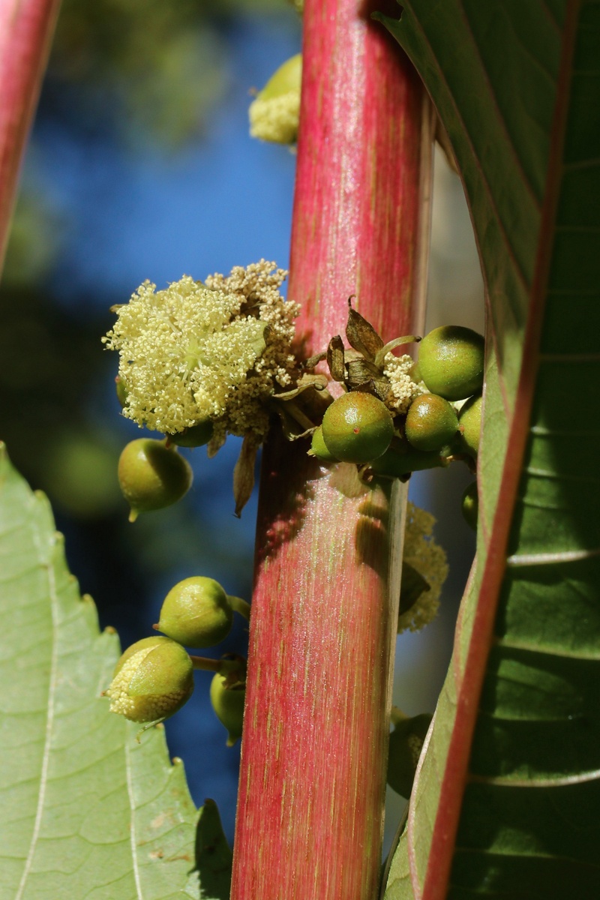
The cream flower cluster seen at (205, 351) lies at roughly 7 inches from the camera.
Comparing the surface at (538, 404) and the surface at (325, 178), the more distant object is the surface at (325, 178).
The distance from the surface at (325, 178) to the surface at (538, 404) is 2 inches.
